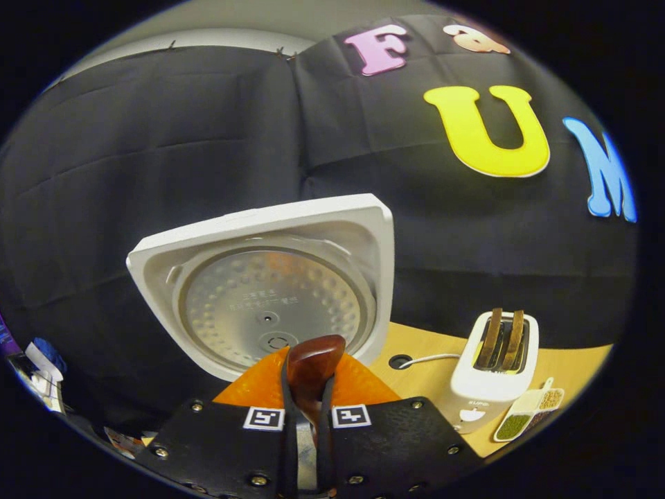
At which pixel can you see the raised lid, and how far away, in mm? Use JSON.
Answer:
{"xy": [269, 291], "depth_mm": 180}

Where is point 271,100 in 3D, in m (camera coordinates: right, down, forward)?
(-0.200, -0.622, 0.620)

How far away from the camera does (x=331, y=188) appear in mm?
688

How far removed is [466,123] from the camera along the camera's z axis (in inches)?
15.42

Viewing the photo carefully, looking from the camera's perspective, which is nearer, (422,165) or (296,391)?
(296,391)

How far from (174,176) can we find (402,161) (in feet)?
2.310

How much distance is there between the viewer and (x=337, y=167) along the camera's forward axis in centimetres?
65.8

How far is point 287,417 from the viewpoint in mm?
61

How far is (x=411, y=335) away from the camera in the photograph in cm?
53.5

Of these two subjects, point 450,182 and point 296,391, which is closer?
point 296,391

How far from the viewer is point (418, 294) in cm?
60.9

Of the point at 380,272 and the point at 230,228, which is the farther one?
the point at 380,272

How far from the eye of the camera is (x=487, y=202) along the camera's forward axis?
1.394 feet

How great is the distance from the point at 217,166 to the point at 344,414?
2.648ft

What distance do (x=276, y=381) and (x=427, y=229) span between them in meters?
0.549

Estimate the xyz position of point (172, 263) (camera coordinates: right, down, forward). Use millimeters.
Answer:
(-131, 13, 150)

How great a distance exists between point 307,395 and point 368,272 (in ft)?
0.381

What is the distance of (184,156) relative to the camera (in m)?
0.560

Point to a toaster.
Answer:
(494, 367)
